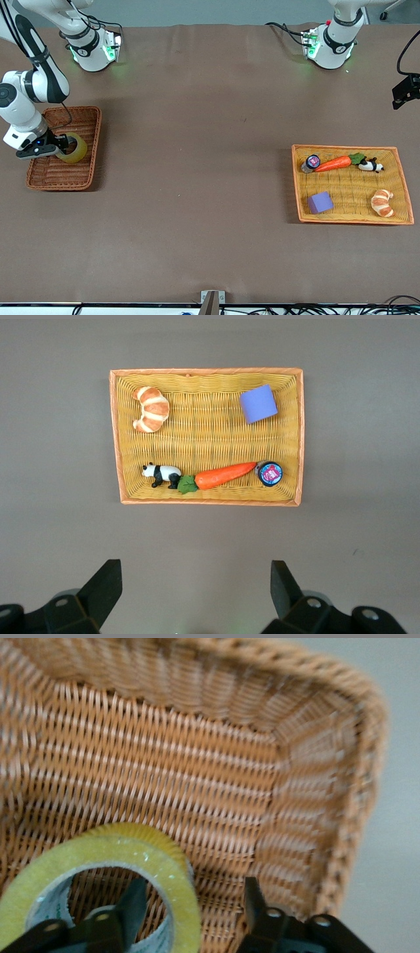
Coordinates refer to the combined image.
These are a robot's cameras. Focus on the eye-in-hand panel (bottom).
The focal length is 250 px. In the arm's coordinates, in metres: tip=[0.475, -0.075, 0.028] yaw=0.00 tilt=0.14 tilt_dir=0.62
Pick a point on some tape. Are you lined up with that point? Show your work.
Tape: pixel (154, 857)
Going straight down, the gripper lands at: (194, 889)
Gap right in the picture ≈ -0.023 m
Gap up in the picture ≈ 0.027 m
Picture right, in the arm's axes = (cos(yaw), sin(yaw)) = (cos(0.00), sin(0.00)) = (1.000, 0.000)
Picture up, in the arm's axes = (-sin(yaw), cos(yaw)) = (0.000, 1.000)
Move = gap right × picture right + gap up × picture up = -0.023 × (1.000, 0.000) + 0.027 × (0.000, 1.000) = (-0.023, 0.027) m
Goal = tip + move = (0.475, -0.075) + (-0.023, 0.027) = (0.452, -0.048) m
Distance to move = √((-0.023)² + 0.027²) = 0.035 m
Lined up (within 0.02 m)? 0.035 ≥ 0.02, so no
